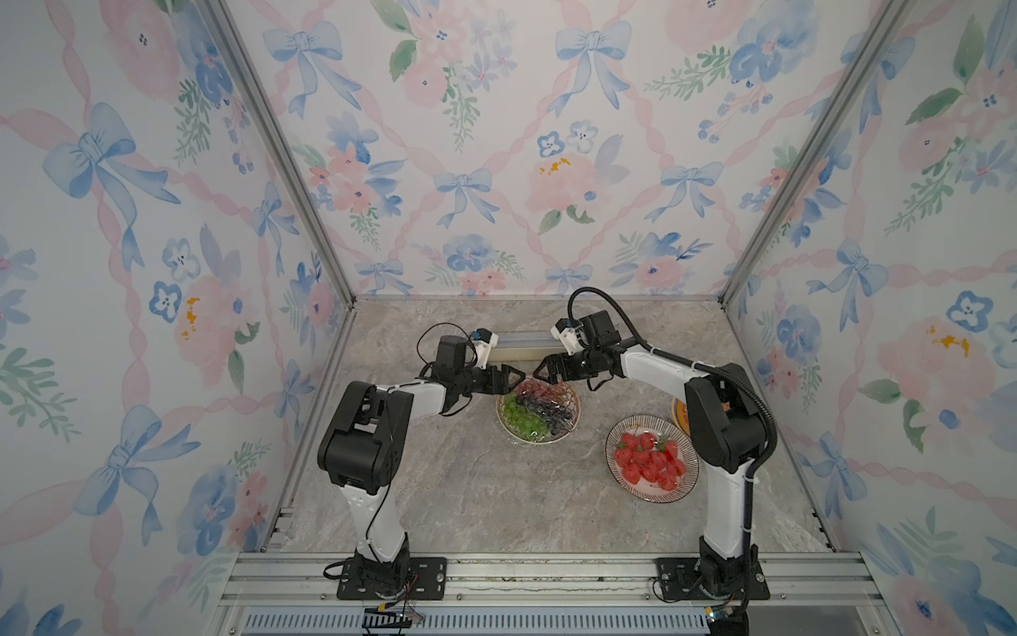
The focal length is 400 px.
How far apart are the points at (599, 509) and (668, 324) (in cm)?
59.1
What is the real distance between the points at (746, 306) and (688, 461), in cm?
57.5
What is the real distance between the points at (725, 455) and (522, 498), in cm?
45.5
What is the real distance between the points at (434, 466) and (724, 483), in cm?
59.4
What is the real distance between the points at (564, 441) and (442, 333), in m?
0.470
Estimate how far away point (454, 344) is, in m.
0.793
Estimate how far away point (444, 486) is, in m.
0.873
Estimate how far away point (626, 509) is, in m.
0.845
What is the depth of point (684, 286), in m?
1.247
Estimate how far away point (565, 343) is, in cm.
92.0
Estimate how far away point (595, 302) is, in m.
1.234
